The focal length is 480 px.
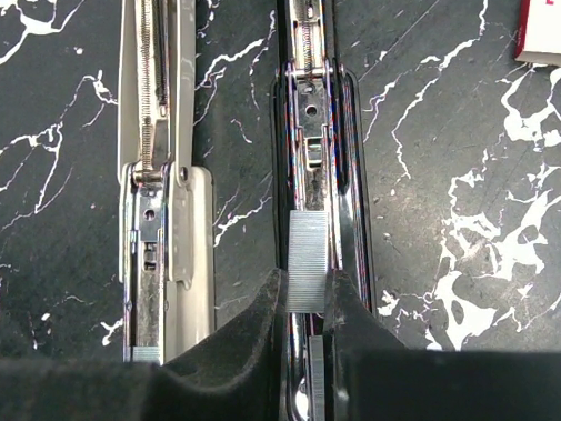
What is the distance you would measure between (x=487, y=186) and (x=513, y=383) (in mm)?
177

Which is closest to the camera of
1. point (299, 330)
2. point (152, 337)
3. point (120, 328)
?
point (299, 330)

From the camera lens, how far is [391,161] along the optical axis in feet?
0.655

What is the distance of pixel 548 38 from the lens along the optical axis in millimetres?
181

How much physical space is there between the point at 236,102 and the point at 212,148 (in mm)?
22

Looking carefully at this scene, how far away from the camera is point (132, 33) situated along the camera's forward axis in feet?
0.653

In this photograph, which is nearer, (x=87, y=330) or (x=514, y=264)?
(x=514, y=264)

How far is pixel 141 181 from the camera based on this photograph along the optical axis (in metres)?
0.190

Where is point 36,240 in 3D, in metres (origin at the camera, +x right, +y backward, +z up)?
(-0.107, -0.225, -0.014)

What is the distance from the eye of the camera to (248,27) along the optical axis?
0.215 metres

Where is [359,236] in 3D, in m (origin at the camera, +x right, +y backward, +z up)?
(0.031, -0.187, -0.010)

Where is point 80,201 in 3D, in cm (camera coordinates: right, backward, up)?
(-8.7, -22.3, 0.4)

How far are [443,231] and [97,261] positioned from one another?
0.150 m

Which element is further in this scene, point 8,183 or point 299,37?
point 8,183

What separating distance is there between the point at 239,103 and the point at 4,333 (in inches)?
5.71

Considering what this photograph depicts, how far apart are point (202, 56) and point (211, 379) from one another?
17.5cm

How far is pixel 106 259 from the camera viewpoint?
0.219m

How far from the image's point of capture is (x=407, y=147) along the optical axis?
19.9 cm

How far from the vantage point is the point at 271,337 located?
3.70 inches

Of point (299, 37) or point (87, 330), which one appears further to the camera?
point (87, 330)

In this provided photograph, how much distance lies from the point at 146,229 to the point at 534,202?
155 mm

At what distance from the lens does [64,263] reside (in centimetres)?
22.2

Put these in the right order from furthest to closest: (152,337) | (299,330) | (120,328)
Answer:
1. (120,328)
2. (152,337)
3. (299,330)
